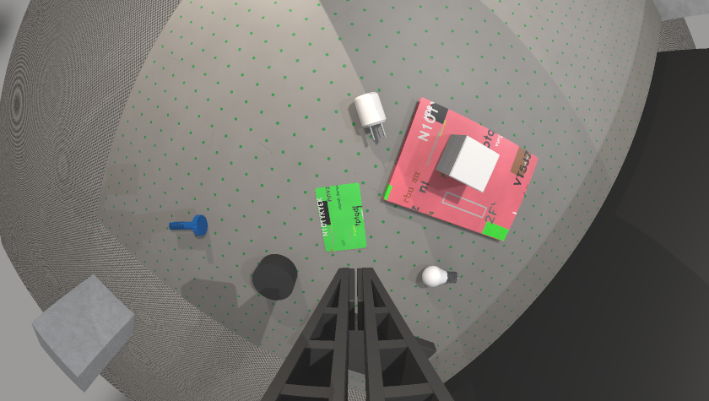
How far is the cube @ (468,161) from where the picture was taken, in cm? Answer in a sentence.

The camera sees the cube @ (468,161) at a depth of 24.9 centimeters.

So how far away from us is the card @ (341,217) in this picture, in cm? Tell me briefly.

Measured from the camera, the card @ (341,217) is 32.3 centimeters away.

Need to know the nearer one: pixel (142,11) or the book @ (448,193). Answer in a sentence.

Looking at pixel (142,11) and the book @ (448,193), what sits nearer the lens is the book @ (448,193).

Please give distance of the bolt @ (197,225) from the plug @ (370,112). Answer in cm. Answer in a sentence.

In the real scene, the bolt @ (197,225) and the plug @ (370,112) are separated by 25.8 centimeters, point to point.

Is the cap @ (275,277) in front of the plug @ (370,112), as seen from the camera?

no

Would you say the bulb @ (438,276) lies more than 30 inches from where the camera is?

no

